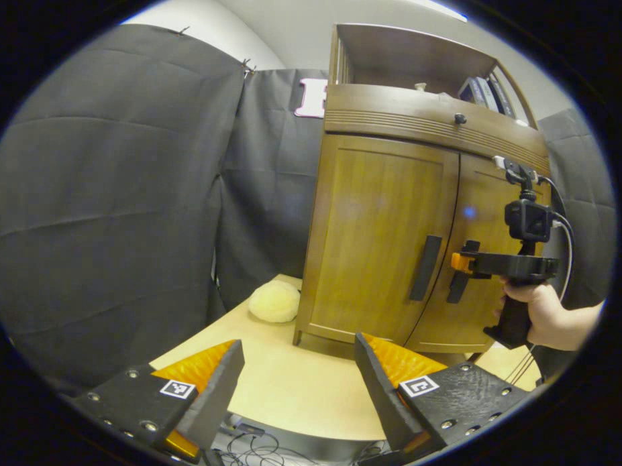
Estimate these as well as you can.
Input: What's farther from the viewpoint: the point at x=368, y=134 or the point at x=166, y=320?
Output: the point at x=166, y=320
Input: What is the distance between the wooden shoe cabinet at x=384, y=210 and the point at x=211, y=300, measured point to point? Roughly is fine.
Output: 111 cm
Input: Camera distance of the point at x=211, y=300? Roughly is fine.
Output: 109 cm
